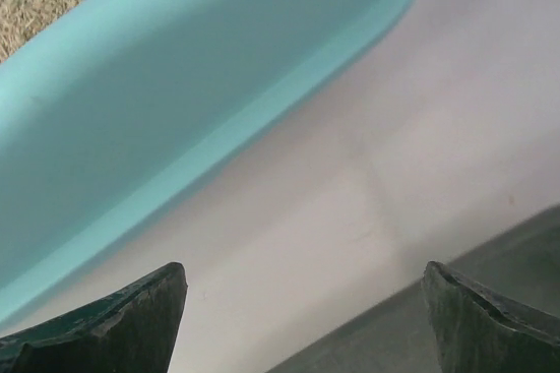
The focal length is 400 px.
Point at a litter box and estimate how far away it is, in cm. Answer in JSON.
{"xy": [112, 116], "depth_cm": 13.8}
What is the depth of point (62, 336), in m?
0.081
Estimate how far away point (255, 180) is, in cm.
26.5
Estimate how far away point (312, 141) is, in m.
0.266
